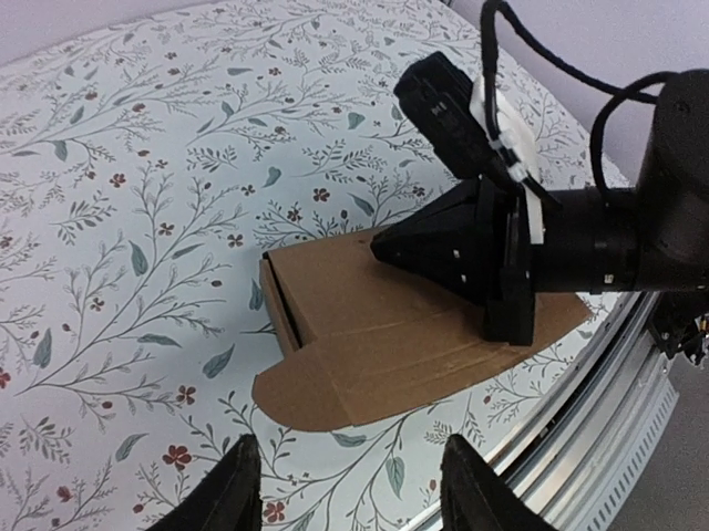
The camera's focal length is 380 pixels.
Depth comparison of the box near 377,332 and pixel 633,337: the farther is pixel 633,337.
Depth comparison of pixel 67,470 and the aluminium rail near 620,409: the farther is the aluminium rail near 620,409.
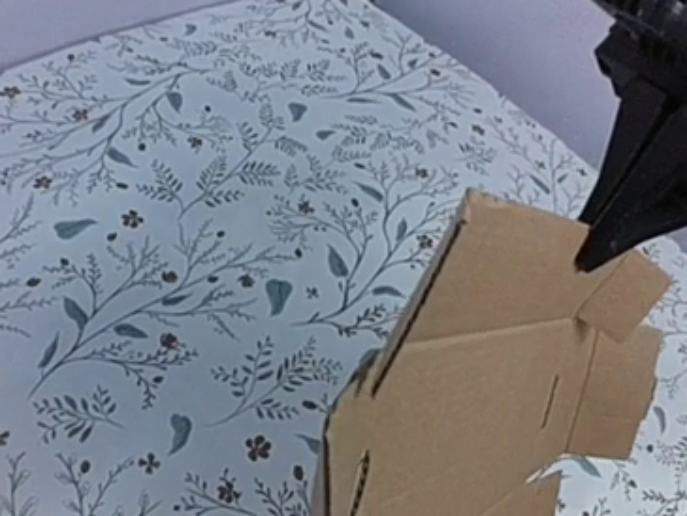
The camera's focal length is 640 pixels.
Depth comparison of pixel 326,390 and pixel 371,294: the farther is pixel 371,294.
Depth comparison of pixel 138,403 and pixel 394,228: the farther is pixel 394,228.
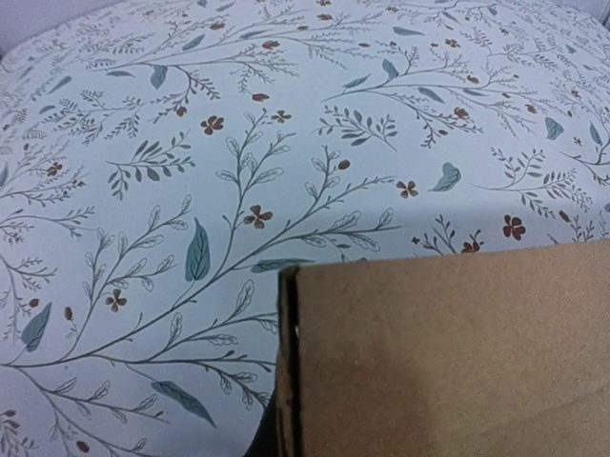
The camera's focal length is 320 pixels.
Depth comparison of pixel 24,245 and the cardboard near 448,353: the farther is pixel 24,245.
Depth comparison of pixel 368,185 and pixel 333,38: the farther is pixel 333,38.
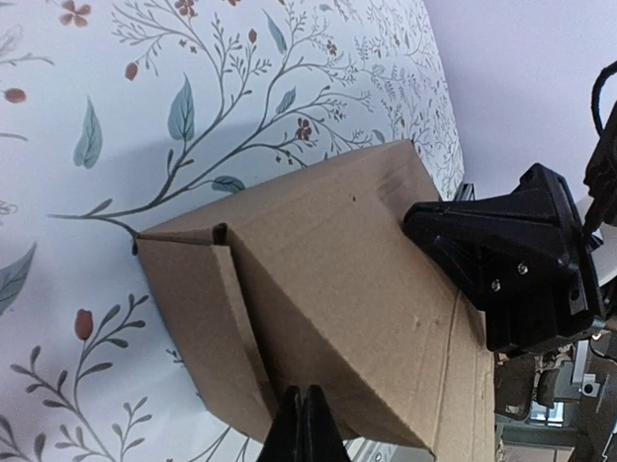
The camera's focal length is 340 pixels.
Depth comparison of pixel 103,107 and pixel 166,197: the farther is pixel 166,197.
Depth comparison of pixel 346,129 and pixel 135,307: the farther is pixel 346,129.
